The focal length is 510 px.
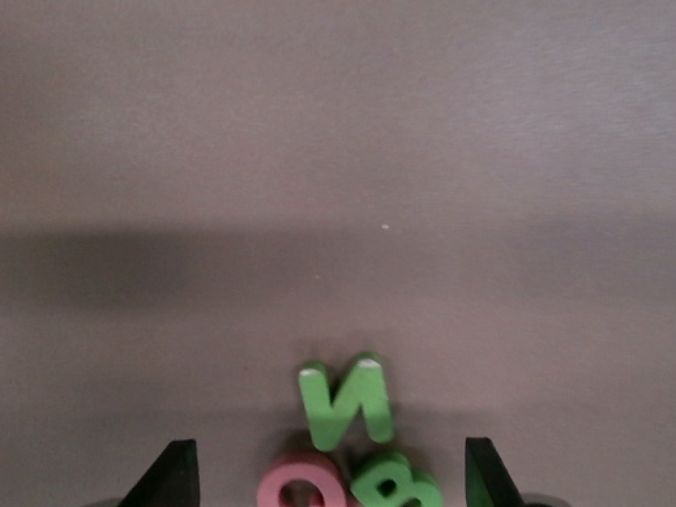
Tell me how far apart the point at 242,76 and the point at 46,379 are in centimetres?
13.5

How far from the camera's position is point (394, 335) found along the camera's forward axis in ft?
0.597

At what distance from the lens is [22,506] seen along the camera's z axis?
20.4cm

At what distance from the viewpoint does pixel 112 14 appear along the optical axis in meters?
0.175

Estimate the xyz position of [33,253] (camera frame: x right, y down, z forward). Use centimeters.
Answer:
(-11.0, 0.0, 18.8)

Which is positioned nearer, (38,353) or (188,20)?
(188,20)

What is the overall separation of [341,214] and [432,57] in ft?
0.198

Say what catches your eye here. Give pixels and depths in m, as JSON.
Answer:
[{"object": "pink-red Q-like letter", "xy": [306, 502], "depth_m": 0.194}]

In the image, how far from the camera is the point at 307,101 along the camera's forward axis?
0.173 metres

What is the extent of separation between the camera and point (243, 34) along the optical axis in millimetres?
172

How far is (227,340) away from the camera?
18.7 cm

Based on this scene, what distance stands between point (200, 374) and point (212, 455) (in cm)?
3.3

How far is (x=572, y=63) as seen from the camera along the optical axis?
165 millimetres

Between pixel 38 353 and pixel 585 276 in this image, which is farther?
pixel 38 353

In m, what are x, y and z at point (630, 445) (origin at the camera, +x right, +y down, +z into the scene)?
(0.110, 0.072, 0.181)

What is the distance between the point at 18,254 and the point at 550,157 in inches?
7.57

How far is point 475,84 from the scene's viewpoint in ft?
0.551
